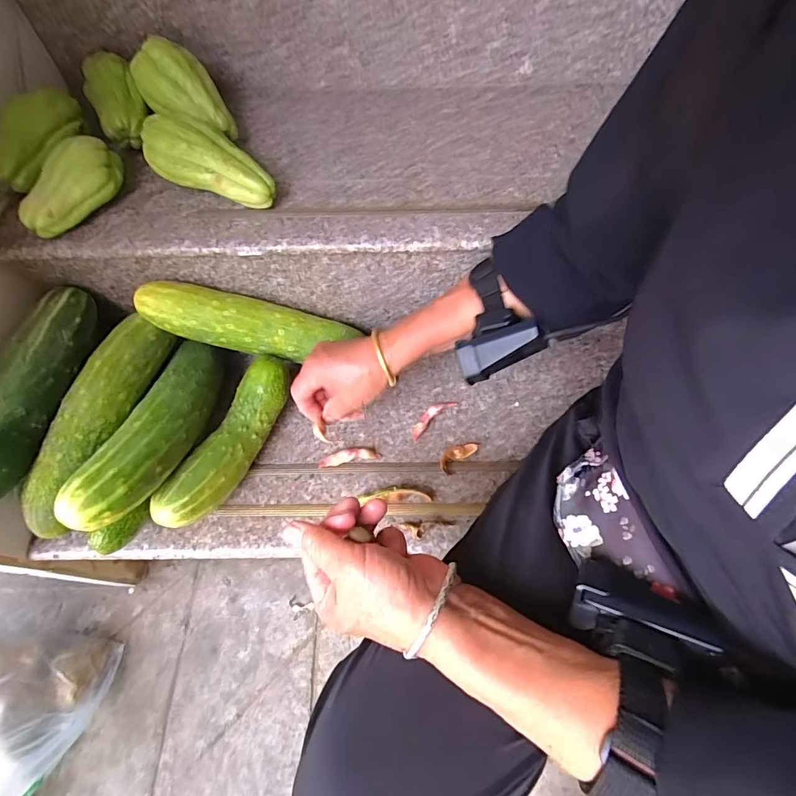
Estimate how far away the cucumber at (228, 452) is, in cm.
47.4
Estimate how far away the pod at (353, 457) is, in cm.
49.9
